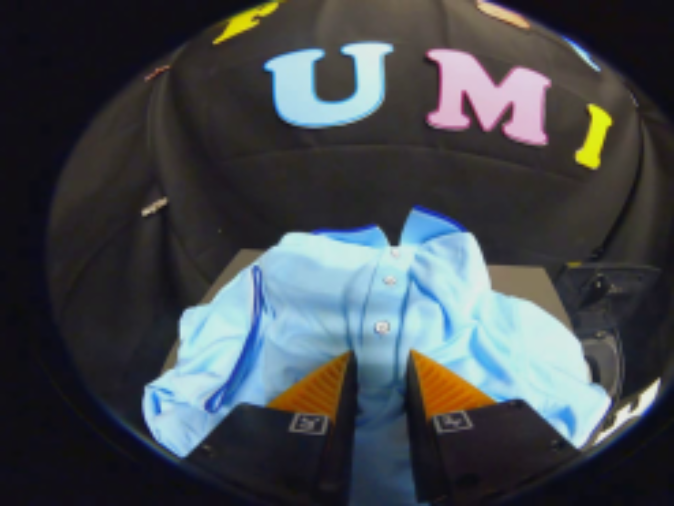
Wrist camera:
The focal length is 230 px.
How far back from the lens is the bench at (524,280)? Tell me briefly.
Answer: Approximately 18.2 cm.
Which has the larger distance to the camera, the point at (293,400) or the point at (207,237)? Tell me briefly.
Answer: The point at (207,237) lies farther out.
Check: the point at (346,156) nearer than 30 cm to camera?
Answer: No.
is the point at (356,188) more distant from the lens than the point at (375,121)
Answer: Yes.
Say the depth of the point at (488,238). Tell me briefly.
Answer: It's 67.4 cm away.
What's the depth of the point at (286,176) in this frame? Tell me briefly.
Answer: Roughly 66.3 cm from the viewpoint.
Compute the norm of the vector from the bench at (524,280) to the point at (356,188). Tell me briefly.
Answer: Somewhere around 56.2 cm.
